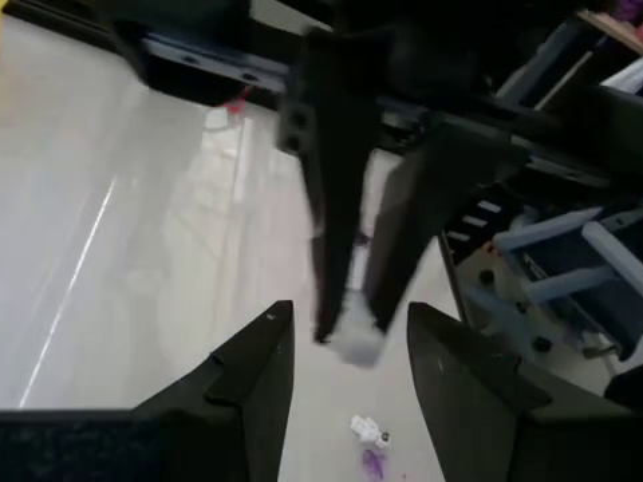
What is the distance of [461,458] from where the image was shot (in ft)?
0.253

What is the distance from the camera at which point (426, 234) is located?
134mm

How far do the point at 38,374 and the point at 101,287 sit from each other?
0.077 meters

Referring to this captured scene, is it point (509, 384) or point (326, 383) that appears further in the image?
point (326, 383)

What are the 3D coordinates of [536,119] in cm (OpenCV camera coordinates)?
(6.9, -3.9, 14.0)

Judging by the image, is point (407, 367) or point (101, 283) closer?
point (101, 283)

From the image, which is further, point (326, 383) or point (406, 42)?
point (326, 383)

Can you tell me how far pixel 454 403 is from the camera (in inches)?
3.10

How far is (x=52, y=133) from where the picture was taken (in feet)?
1.332

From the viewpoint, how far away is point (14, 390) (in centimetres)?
27.0

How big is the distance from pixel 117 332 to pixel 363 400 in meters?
0.212

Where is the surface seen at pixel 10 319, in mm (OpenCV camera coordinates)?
(-216, 54, 294)

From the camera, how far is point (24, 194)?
0.355 metres

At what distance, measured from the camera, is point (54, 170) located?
1.254 ft

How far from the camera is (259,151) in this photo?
1.718ft

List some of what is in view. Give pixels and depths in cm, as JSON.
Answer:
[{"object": "trinket", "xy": [351, 344], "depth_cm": 13.0}]

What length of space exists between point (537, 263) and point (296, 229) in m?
1.113

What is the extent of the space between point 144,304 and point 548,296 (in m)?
1.243
